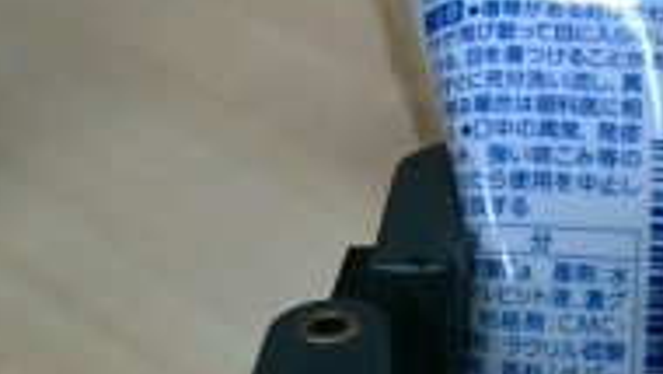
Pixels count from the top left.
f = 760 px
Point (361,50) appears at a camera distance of 14 in.
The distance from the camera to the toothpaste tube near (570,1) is 3 in.
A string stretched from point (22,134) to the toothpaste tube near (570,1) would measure 13 in.
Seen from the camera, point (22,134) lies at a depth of 15 in.
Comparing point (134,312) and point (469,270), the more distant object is point (134,312).
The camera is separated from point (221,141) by 13 in.
